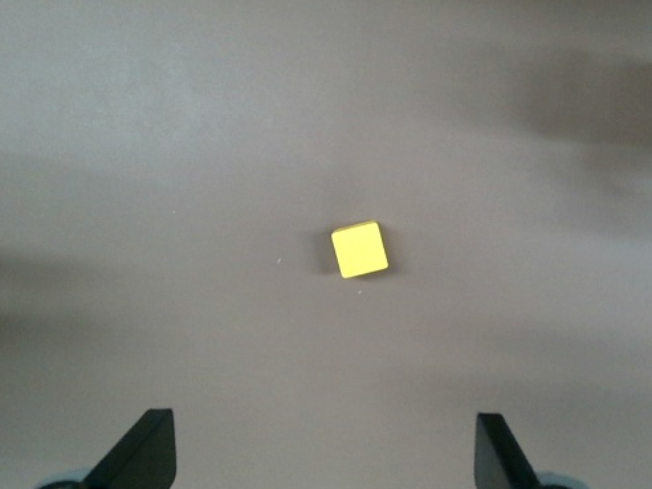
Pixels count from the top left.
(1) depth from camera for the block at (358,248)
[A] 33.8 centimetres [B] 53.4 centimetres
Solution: [B]
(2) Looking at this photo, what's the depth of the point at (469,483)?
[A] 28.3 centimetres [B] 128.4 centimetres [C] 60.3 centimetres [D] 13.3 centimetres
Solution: [C]
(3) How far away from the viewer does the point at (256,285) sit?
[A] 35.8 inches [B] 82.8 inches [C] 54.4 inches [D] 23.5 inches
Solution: [D]
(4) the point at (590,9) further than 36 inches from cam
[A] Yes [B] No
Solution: [B]
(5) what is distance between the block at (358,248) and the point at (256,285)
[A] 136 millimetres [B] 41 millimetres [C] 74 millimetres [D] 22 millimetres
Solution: [A]
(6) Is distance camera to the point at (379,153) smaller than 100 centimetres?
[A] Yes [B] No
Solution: [A]
